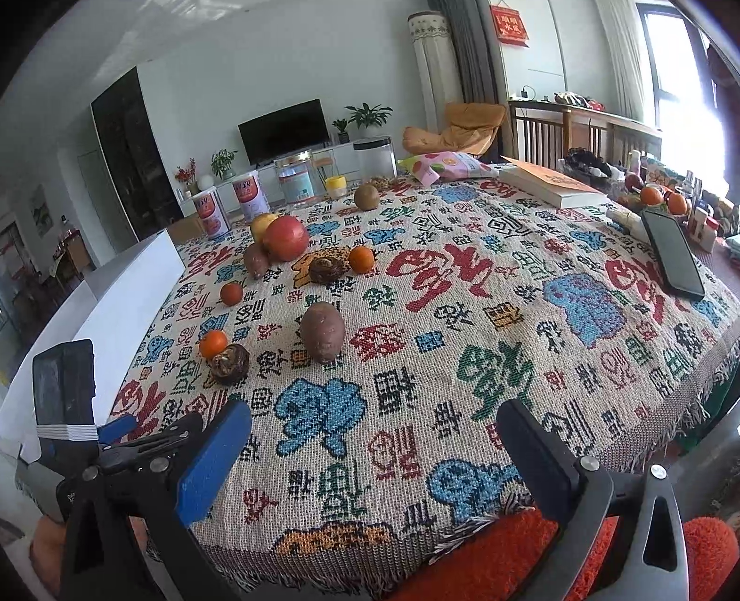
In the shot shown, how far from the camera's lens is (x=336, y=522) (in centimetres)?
13.6

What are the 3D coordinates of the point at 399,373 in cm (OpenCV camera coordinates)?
(2.3, 5.7, 22.0)

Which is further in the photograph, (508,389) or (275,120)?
(275,120)

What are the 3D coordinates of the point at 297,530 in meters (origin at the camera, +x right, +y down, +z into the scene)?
(-0.045, 0.139, 0.132)

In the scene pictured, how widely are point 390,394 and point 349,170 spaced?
2.865 m

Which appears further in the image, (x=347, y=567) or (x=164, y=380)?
(x=164, y=380)

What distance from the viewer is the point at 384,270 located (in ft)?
1.135

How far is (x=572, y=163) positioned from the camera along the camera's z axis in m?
0.674

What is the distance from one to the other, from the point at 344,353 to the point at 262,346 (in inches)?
3.59

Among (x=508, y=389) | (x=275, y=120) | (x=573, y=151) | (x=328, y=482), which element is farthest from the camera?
(x=275, y=120)

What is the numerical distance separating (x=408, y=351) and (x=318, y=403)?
8.5 cm

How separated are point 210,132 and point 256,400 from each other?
127.84 inches

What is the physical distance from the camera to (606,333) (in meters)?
0.198

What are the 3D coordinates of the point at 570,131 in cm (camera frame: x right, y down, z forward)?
(130.2, -114.1, 132.1)

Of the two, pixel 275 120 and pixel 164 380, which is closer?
pixel 164 380

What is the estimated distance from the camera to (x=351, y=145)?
2.584 metres

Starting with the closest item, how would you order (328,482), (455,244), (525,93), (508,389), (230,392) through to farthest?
(328,482), (508,389), (230,392), (455,244), (525,93)

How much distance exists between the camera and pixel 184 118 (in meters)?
2.177

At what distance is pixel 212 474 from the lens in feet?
0.228

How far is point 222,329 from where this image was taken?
12.53 inches

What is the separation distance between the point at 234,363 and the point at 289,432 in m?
0.087

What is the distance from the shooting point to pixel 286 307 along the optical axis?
0.325m

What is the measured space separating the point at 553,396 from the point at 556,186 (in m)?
0.427
